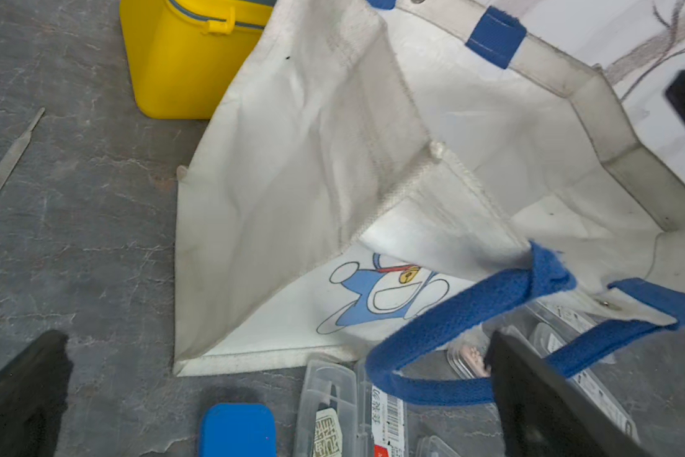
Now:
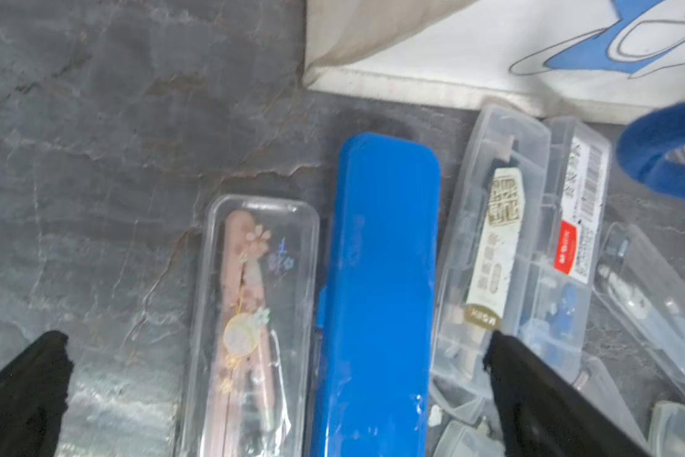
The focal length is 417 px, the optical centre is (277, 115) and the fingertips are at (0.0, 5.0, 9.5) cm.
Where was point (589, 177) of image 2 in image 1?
[389, 403]
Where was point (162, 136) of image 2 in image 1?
[67, 439]
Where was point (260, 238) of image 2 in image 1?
out of view
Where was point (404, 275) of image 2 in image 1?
out of view
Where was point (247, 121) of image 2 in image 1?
[132, 412]
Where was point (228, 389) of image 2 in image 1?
out of view
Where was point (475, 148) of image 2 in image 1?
[303, 398]
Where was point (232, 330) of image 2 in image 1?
out of view
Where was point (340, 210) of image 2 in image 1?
out of view
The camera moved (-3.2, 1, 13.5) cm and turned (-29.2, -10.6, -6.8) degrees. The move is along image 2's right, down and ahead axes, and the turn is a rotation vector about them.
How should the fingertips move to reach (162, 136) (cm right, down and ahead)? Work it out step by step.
In image 1: (67, 439)
Lens distortion: small, but non-square pixels can throw off triangulation
Depth by eye ≈ 16.5 cm
Right of the camera = (x − centre x) × depth / focal length = (162 − 277) × 16.5 / 417 = -4.6 cm
Down from the camera = (y − centre y) × depth / focal length = (136 − 115) × 16.5 / 417 = 0.8 cm
Offset = (right, down, depth) − fingertips = (-4.6, 0.8, 16.5) − (0.0, 5.0, 9.5) = (-4.6, -4.2, 7.0) cm
Between the fingers? no
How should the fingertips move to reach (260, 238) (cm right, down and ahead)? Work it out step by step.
In image 1: out of view, so can't triangulate
Depth by eye ≈ 16.3 cm
Right of the camera ≈ -0.7 cm
Down from the camera ≈ 4.5 cm
Offset = (right, down, depth) − fingertips = (-0.7, 4.5, 16.3) − (0.0, 5.0, 9.5) = (-0.7, -0.5, 6.8) cm
Between the fingers? no
